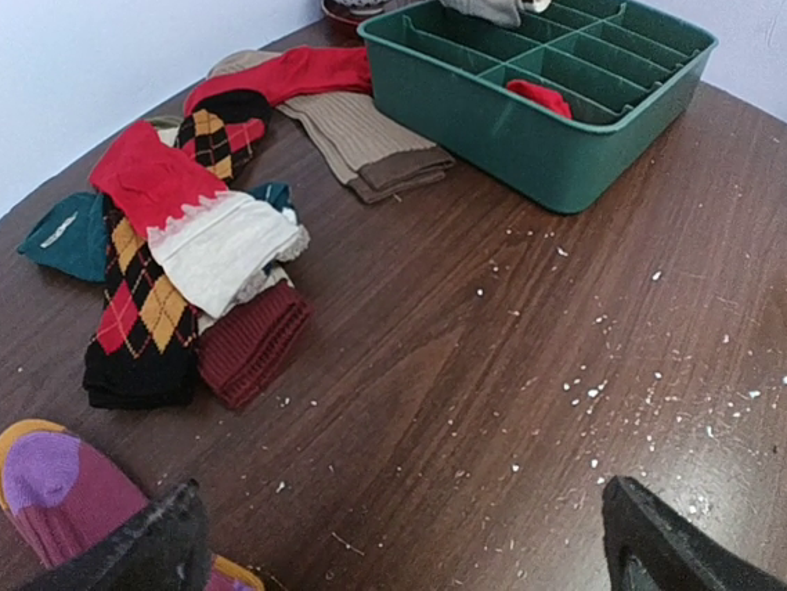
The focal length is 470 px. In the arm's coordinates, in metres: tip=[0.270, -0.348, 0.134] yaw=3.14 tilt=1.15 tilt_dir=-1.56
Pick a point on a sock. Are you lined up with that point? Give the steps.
Sock: at (242, 352)
Going straight down, the gripper lands at: (417, 562)
Gap right in the picture ≈ -0.094 m
Gap up in the picture ≈ 0.104 m
Picture right, in the arm's axes = (cos(yaw), sin(yaw)) = (cos(3.14), sin(3.14)) = (-1.000, 0.002)
Picture up, in the arm's axes = (-sin(yaw), cos(yaw)) = (-0.002, -1.000)
Move = gap right × picture right + gap up × picture up = -0.094 × (-1.000, 0.002) + 0.104 × (-0.002, -1.000) = (0.094, -0.104) m
Target = tip + move = (0.270, -0.348) + (0.094, -0.104) = (0.364, -0.452) m
Distance to move = √(0.094² + (-0.104)²) = 0.140 m
Lined up (within 0.02 m)? 0.140 ≥ 0.02, so no
